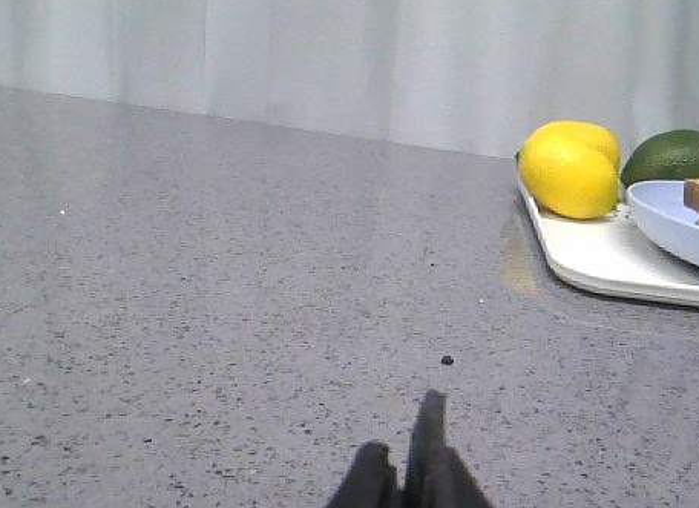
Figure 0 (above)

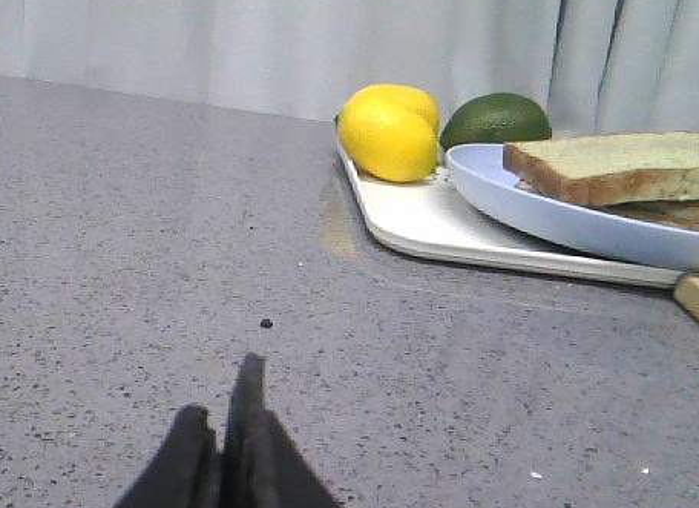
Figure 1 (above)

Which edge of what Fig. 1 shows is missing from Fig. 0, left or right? right
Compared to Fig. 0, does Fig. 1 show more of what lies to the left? no
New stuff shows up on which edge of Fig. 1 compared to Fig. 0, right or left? right
